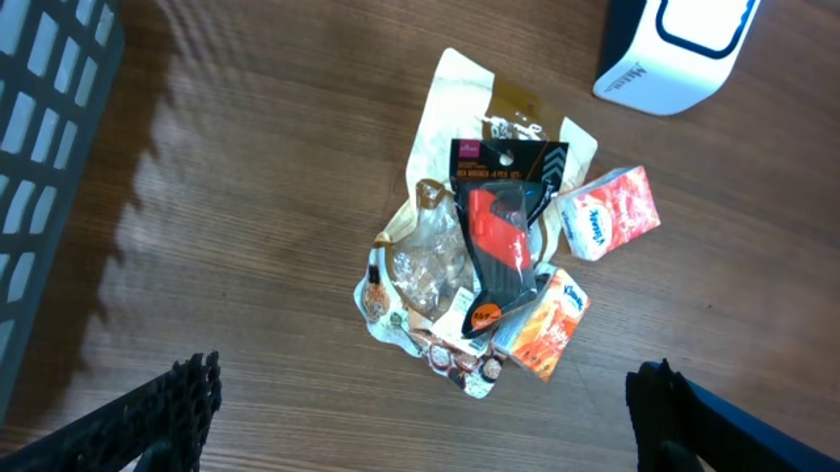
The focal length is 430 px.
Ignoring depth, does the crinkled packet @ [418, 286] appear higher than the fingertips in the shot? yes
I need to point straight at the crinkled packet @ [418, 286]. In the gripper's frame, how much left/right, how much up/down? 0.1in left, then 3.4in down
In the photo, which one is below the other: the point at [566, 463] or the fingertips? the point at [566, 463]
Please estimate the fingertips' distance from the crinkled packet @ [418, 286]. 7.7in
